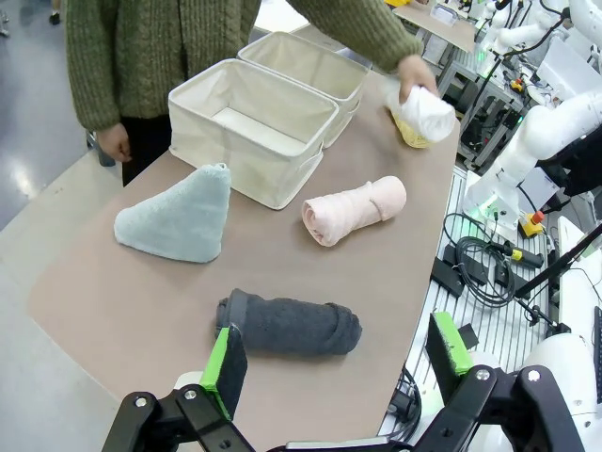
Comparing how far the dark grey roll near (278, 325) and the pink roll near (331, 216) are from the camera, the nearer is the dark grey roll.
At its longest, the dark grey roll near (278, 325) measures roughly 206 millimetres.
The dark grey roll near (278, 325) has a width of 75 millimetres.
